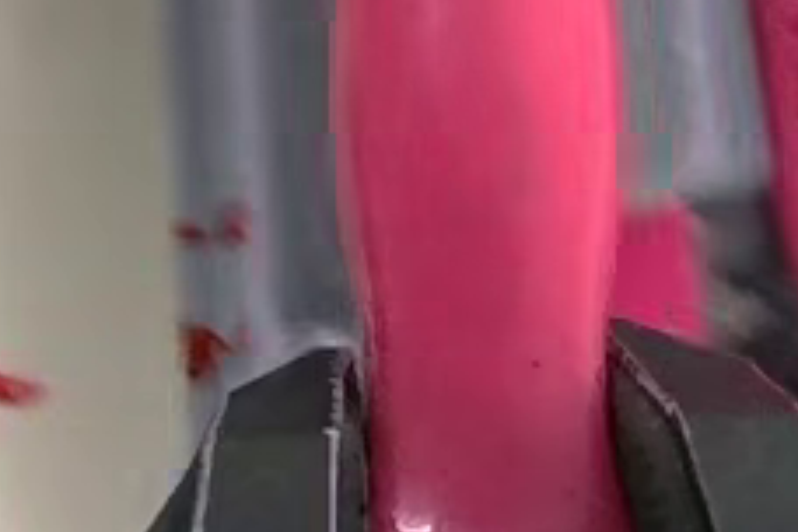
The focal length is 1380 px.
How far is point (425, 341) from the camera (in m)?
0.09
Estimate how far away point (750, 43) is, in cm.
13.9
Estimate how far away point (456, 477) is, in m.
0.08
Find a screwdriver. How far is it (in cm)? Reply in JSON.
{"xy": [481, 89], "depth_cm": 9.0}
